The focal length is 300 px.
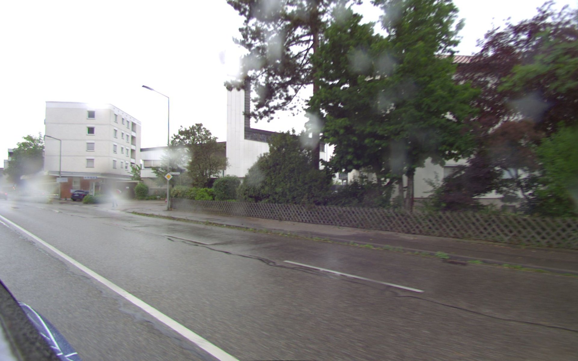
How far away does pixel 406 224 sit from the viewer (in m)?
10.1

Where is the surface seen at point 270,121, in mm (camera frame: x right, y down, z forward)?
(-741, -2869, 15410)

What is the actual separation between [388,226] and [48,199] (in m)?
45.3

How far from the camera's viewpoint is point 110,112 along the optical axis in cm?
5345

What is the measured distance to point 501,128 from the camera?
867cm

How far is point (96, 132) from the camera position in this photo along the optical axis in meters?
52.8

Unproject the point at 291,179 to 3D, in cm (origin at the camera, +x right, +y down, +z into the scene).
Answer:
(31, 0, 1363)

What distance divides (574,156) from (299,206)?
29.4 ft

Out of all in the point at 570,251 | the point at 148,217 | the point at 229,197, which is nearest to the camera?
the point at 570,251

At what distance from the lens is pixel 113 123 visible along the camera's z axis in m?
54.6

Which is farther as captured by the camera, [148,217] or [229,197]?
[229,197]

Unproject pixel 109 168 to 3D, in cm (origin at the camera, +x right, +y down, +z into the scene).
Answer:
(-3092, -199, 5290)

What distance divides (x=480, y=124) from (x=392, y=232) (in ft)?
14.8

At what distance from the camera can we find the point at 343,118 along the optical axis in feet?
36.1

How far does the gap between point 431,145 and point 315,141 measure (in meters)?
5.95

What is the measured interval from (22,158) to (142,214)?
66.2 m

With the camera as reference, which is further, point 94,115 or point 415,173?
point 94,115

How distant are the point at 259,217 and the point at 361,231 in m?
5.80

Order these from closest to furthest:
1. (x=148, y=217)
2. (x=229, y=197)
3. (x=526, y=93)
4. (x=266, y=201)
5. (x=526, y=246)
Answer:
(x=526, y=246) → (x=526, y=93) → (x=266, y=201) → (x=148, y=217) → (x=229, y=197)

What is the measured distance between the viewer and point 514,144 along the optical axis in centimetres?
850

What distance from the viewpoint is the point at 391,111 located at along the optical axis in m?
10.0

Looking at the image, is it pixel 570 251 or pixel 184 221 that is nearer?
pixel 570 251

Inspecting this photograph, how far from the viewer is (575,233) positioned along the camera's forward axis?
7384 millimetres
